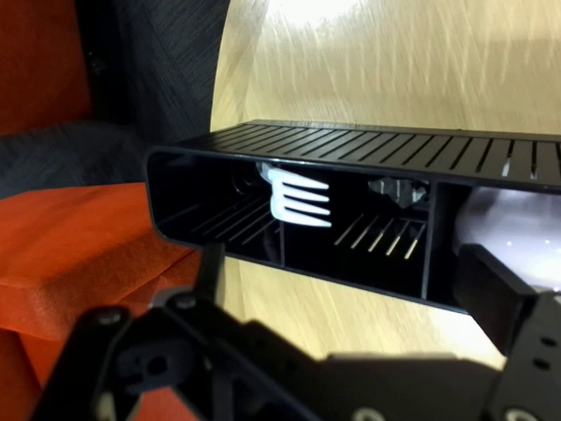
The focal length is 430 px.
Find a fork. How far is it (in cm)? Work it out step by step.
Location: (284, 197)
Edges: (284, 221), (300, 174)
Apparent size = √((300 − 284)² + (221 − 174)²) = 50 px
Actual size ≈ 2.3 cm
Distance = focal length × actual size ÷ apparent size = 430 × 2.3 ÷ 50 = 19.8 cm
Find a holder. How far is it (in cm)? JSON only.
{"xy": [395, 153], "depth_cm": 20.2}
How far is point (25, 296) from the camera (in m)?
0.51
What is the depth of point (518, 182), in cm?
15.7
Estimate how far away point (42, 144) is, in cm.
148.3
